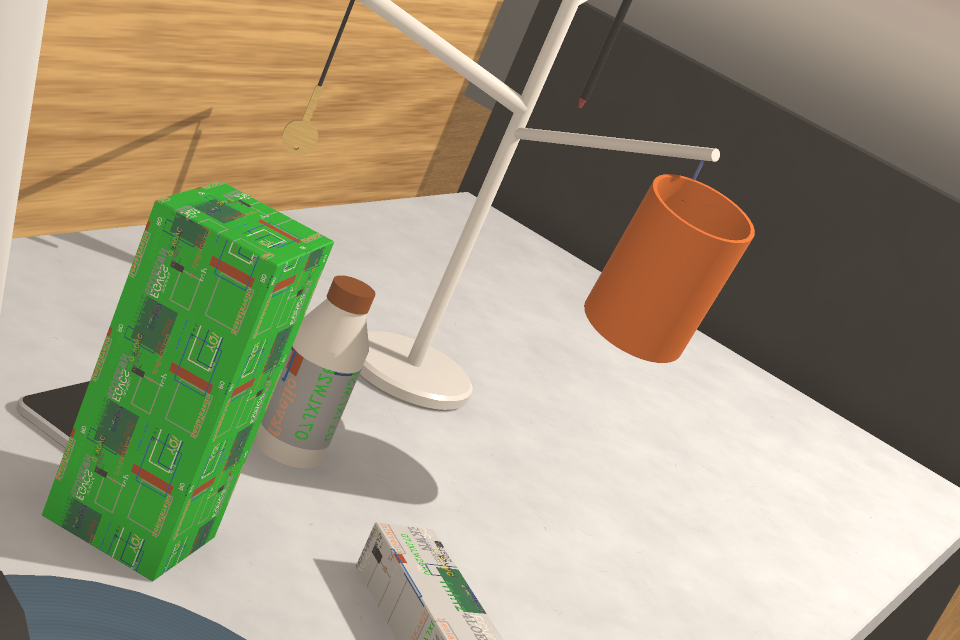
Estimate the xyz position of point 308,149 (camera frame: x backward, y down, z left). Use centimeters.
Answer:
(-126.0, -12.8, 12.9)

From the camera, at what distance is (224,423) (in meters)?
0.922

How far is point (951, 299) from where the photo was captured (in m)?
1.634

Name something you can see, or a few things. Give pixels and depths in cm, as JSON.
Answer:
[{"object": "bottle", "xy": [318, 377], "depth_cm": 110.9}, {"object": "key", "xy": [302, 129], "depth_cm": 125.3}]

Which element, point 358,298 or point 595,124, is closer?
point 358,298

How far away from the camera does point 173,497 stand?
0.927 metres

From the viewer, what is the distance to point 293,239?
918 millimetres

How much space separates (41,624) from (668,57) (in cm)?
108.2

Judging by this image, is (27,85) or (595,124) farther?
(595,124)

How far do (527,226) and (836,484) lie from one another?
1.639 ft

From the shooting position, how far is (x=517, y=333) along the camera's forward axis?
5.057ft

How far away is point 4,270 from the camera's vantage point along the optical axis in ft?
1.599

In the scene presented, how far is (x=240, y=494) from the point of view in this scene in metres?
1.072

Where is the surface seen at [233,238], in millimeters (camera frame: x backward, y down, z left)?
(-884, -43, 130)

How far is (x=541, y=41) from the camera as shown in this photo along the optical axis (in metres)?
1.820

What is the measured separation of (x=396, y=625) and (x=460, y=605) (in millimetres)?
41

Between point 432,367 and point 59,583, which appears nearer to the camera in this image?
point 59,583

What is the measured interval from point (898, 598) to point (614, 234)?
57.4 cm
